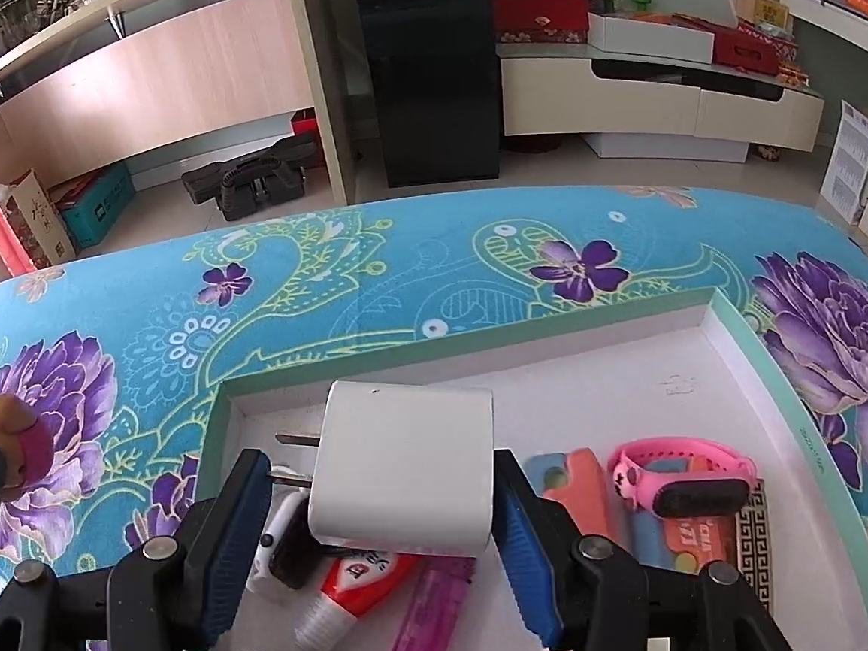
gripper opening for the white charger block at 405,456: 0.041 meters
